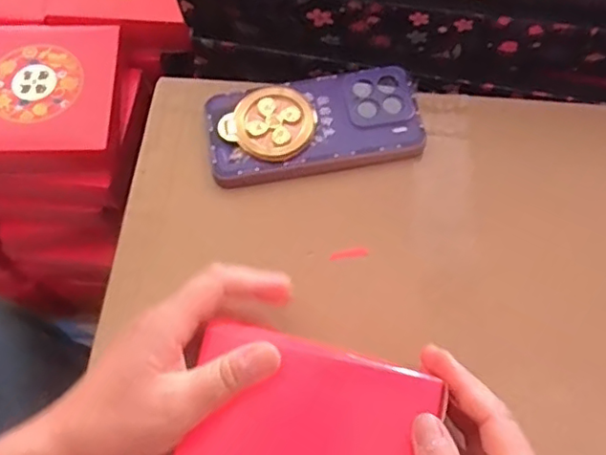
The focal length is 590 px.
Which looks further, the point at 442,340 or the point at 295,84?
the point at 295,84

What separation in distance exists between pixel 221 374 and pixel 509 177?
0.252 meters

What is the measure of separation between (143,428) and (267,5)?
31.8 cm

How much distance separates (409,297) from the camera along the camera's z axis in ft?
1.251

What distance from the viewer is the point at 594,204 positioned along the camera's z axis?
0.401 metres

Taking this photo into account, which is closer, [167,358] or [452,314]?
[167,358]

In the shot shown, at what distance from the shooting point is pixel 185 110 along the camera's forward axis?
1.429 feet

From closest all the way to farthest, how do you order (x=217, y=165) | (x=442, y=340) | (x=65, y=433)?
(x=65, y=433) < (x=442, y=340) < (x=217, y=165)

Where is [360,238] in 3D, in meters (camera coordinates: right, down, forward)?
(0.039, 0.007, 0.397)

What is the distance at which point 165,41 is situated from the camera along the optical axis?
22.05 inches

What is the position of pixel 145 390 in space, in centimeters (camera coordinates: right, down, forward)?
(-7.3, 7.6, 27.2)

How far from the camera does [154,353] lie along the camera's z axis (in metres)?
0.281

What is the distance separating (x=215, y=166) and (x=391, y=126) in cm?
12.7

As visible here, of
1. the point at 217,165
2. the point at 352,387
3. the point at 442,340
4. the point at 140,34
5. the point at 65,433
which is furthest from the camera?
the point at 140,34

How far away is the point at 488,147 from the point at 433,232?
79 mm

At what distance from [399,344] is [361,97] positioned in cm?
17.8

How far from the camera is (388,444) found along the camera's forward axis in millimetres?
321

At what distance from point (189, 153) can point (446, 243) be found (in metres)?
0.192

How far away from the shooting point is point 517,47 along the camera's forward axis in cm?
44.2

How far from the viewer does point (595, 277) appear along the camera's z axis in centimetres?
38.3

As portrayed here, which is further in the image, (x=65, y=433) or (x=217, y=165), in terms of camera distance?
(x=217, y=165)

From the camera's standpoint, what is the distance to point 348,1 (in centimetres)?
42.4

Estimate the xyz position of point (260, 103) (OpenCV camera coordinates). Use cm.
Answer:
(-3.0, -8.9, 42.0)
